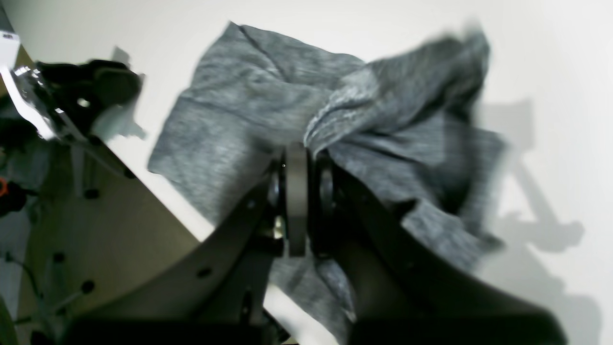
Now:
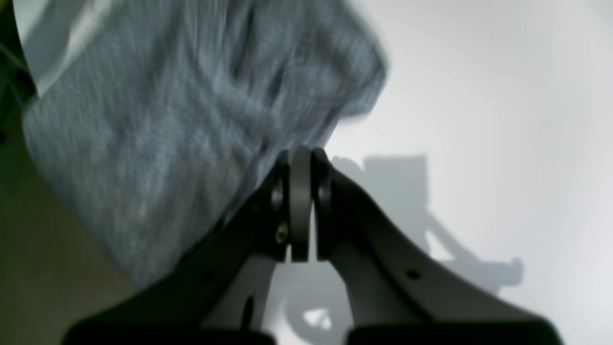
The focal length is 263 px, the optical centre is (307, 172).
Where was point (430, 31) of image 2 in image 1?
out of view
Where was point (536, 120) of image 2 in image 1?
[396, 18]
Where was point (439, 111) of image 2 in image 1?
[323, 38]
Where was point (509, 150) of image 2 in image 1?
[379, 50]
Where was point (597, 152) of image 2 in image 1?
[449, 26]
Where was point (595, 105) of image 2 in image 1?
out of view
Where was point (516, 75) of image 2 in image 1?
out of view
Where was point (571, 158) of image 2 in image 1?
[428, 39]
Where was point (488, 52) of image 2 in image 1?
out of view
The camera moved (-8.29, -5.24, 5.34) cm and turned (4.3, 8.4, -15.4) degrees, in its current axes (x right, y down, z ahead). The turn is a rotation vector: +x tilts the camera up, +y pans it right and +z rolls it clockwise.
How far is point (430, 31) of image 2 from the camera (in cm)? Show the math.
Match in image 1: out of view, so can't triangulate
Depth: about 18.9 cm
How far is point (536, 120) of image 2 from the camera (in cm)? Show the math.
Match in image 1: (396, 18)
Lens distortion: small
Corrected for the turn = (396, 18) rotated by (-4.3, -8.4, 15.4) degrees = (384, 71)
Parallax in x = 384 - 536 = -152 px
Pixels from centre = 384 - 307 = 77 px
Depth = (focal length * move right - pixels from centre * move ahead) / parallax = (263 * (-8.29) - 77 * 5.34) / (-152) = (-2180.27 - 411.18) / (-152) = -2591.45 / (-152) = 17.0 cm
